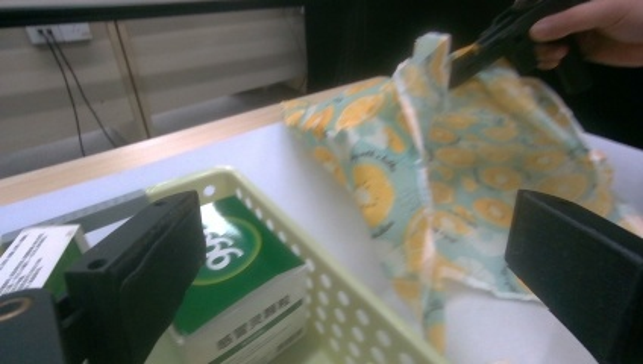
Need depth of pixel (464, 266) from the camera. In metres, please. 0.292 m.
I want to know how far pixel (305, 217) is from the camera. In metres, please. 0.335 m.
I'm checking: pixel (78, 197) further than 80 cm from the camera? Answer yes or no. No.
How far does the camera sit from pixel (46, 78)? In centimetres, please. 115.0 cm.
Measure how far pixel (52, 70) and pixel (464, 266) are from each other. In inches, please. 57.2 in.
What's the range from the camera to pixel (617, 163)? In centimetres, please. 45.9 cm.
